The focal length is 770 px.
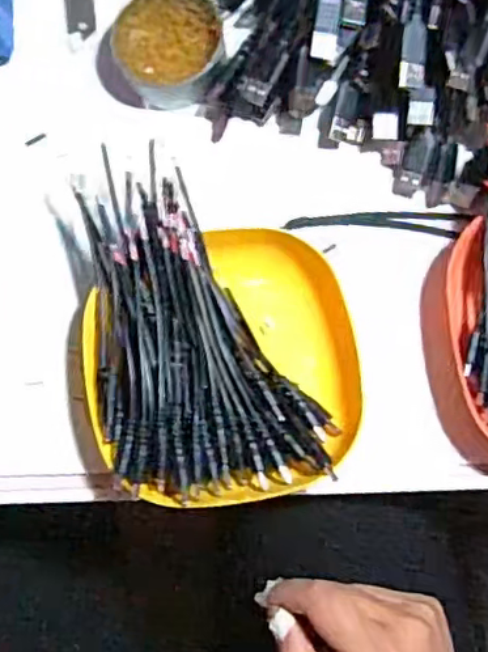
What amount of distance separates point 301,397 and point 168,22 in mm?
229

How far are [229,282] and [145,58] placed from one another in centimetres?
14.3

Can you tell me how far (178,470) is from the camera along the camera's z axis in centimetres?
38.2

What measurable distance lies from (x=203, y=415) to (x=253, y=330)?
59 mm

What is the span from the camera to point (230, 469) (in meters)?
0.393

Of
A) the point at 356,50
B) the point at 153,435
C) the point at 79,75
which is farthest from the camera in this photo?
the point at 79,75

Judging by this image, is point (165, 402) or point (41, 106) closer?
point (165, 402)

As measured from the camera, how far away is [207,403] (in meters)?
0.396

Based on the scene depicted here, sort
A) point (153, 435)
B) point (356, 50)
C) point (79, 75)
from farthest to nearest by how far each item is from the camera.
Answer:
point (79, 75) > point (356, 50) > point (153, 435)

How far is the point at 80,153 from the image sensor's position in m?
0.460

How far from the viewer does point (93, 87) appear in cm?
47.2

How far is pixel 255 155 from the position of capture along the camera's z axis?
1.489 ft

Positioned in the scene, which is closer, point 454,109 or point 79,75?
point 454,109

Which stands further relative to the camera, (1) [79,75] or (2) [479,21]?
(1) [79,75]

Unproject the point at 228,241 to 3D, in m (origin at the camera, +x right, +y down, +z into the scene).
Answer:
(-0.008, -0.046, 0.420)

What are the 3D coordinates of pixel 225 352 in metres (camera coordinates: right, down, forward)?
(-0.010, 0.014, 0.402)

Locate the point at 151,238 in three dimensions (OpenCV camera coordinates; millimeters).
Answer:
(-48, -45, 400)

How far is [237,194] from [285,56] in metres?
0.080

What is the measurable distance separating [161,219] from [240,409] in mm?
106

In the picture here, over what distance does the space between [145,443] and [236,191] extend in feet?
0.520

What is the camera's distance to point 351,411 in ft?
1.300

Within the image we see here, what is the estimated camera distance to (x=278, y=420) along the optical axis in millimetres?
396

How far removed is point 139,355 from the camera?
0.393 metres
